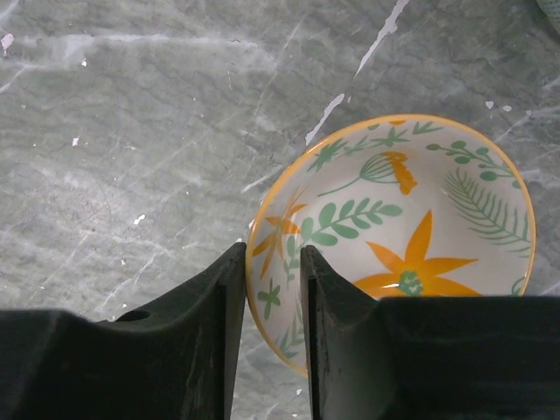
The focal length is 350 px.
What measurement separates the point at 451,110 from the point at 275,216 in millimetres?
115

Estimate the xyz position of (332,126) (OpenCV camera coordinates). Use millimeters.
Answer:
(27, -42, 178)

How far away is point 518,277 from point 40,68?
230 mm

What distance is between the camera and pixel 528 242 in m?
0.142

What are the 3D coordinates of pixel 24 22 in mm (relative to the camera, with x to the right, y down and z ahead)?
(-111, -82, 154)

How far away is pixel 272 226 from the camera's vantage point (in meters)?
0.139

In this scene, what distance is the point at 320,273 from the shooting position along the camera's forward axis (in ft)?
0.349

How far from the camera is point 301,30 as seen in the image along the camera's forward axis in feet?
0.541

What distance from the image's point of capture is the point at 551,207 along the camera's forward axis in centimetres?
20.1

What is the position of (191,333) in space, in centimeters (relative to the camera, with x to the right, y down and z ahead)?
(-1.5, 2.2, 6.2)

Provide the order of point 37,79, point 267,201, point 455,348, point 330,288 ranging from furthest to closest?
point 37,79
point 267,201
point 330,288
point 455,348

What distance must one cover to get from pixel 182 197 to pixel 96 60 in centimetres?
7.4

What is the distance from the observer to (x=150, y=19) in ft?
0.518

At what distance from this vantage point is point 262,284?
142mm

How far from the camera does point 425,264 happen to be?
17.8cm

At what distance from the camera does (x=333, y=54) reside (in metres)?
0.169

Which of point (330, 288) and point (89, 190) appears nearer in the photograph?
point (330, 288)

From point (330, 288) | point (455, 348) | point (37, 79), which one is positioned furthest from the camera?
point (37, 79)

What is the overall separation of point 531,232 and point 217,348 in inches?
5.26

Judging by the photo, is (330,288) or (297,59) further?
(297,59)

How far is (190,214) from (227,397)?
0.105 metres

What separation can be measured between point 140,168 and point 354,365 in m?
0.154

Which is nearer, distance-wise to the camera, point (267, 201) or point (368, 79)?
point (267, 201)
